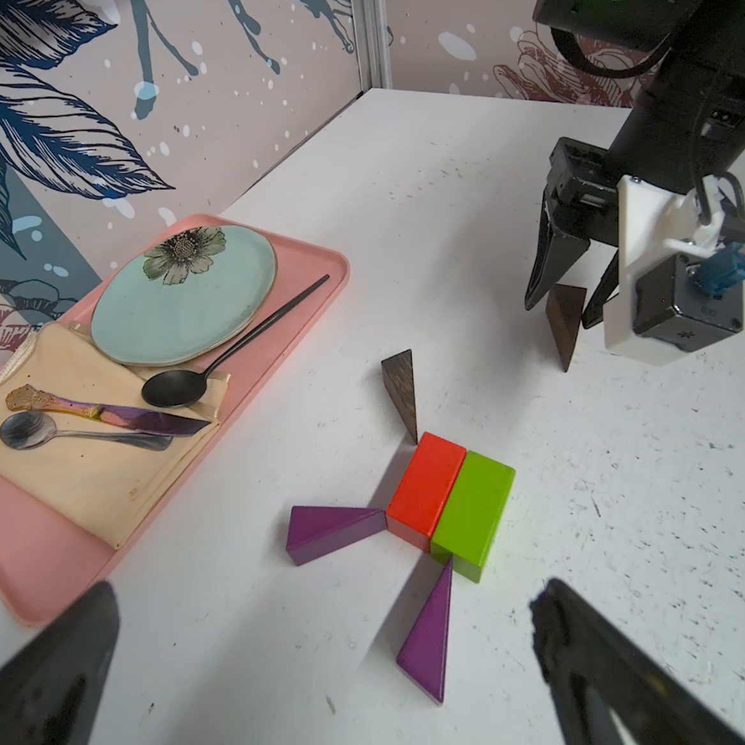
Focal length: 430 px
1. left shift needed to align gripper with the red block located at (423, 493)? (yes/no)
no
2. Robot, how far forward along the approach axis is the red block located at (423, 493) from your fingertips? Report lengths in inches.
roughly 5.4 inches
